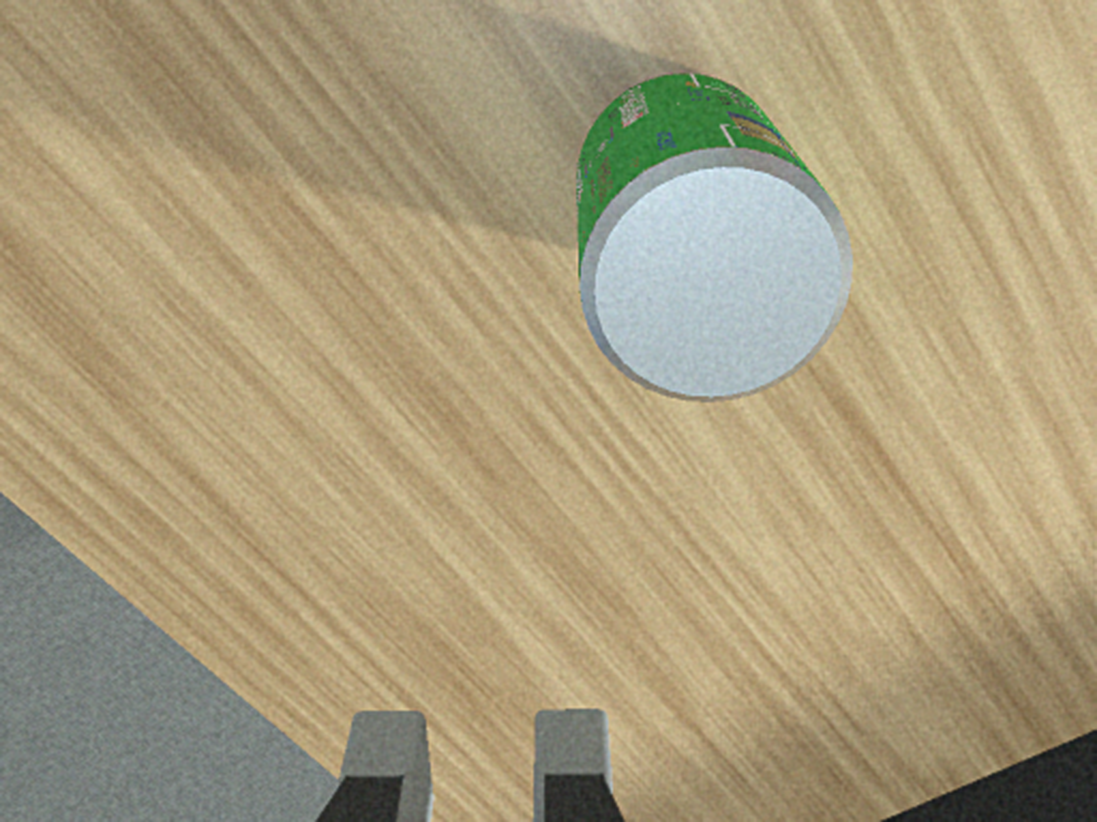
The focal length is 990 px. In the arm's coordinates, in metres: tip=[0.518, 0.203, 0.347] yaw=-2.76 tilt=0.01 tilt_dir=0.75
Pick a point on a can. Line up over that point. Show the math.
Can: pixel (703, 242)
Going straight down, the gripper lands at: (537, 172)
Gap right in the picture: about 0.047 m
Gap up in the picture: about 0.011 m, ignoring height (the point only appears below the landing spot because of the viewpoint)
Picture right, in the arm's axes = (cos(yaw), sin(yaw)) = (cos(-2.76), sin(-2.76)) = (-0.928, -0.372)
Picture up, in the arm's axes = (-sin(yaw), cos(yaw)) = (0.372, -0.928)
Move = gap right * picture right + gap up * picture up = 0.047 * (-0.928, -0.372) + 0.011 * (0.372, -0.928) = (-0.040, -0.028) m
Goal = tip + move = (0.518, 0.203) + (-0.040, -0.028) = (0.478, 0.175) m
Length of the move = sqrt((-0.040)^2 + (-0.028)^2) = 0.049 m
Lined up to begin with (within 0.02 m)? 0.049 >= 0.02, so no
